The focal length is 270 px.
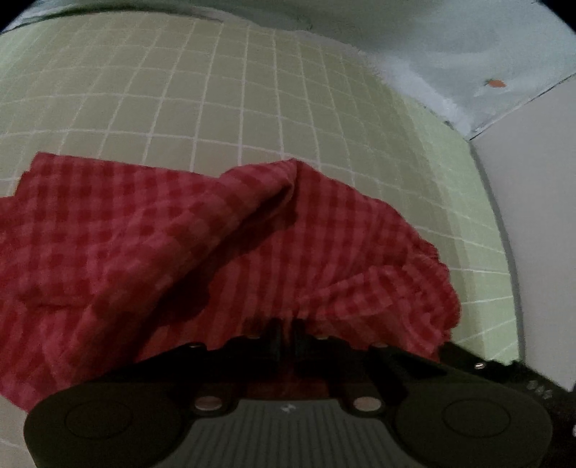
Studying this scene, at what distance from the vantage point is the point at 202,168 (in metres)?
0.214

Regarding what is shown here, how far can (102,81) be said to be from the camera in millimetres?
194

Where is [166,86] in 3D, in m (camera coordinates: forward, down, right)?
(0.229, -0.179, -0.132)

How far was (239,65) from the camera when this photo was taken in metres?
0.287

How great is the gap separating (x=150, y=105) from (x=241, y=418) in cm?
27.5

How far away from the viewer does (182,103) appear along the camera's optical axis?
23.1 cm

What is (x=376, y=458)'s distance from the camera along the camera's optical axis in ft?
0.124

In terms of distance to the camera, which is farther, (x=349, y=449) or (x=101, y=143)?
(x=101, y=143)

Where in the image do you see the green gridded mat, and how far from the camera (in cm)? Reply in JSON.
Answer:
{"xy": [216, 90], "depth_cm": 25.7}

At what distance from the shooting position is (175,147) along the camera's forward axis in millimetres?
209

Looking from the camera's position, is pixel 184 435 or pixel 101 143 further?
pixel 101 143

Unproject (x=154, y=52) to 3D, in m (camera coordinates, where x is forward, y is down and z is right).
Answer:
(0.238, -0.255, -0.169)

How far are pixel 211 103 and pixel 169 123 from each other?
0.059 meters

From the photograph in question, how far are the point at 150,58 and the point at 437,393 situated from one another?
1.279 feet

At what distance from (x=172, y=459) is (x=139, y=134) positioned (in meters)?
0.243

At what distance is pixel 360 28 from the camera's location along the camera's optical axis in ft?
0.925

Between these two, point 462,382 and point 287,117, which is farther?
point 287,117

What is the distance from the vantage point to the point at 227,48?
0.947 ft

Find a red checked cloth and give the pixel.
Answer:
(180,245)
